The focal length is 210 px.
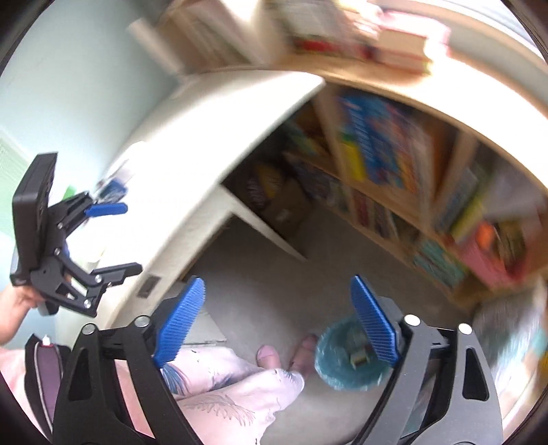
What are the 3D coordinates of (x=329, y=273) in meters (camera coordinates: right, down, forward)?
(0.230, 0.224, 0.894)

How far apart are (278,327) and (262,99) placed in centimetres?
89.2

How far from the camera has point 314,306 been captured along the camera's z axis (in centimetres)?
85.8

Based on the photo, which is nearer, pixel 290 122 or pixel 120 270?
pixel 120 270

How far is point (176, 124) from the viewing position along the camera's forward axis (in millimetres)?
422

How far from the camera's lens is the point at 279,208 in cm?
84.5

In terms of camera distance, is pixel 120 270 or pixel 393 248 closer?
pixel 120 270

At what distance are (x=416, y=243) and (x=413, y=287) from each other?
28.1 centimetres

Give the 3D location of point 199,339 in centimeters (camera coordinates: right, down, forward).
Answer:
(-34.8, 51.7, 78.6)

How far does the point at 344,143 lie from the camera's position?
48.4 cm

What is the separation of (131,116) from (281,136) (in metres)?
0.620

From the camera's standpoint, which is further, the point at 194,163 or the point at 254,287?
the point at 254,287

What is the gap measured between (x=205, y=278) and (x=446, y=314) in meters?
1.242

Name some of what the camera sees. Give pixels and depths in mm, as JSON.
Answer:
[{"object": "bin", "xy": [342, 363], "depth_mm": 615}]

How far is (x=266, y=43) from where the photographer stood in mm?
329

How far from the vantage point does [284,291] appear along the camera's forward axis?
93.8cm

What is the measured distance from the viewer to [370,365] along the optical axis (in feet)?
1.848

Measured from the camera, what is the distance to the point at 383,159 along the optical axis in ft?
1.563
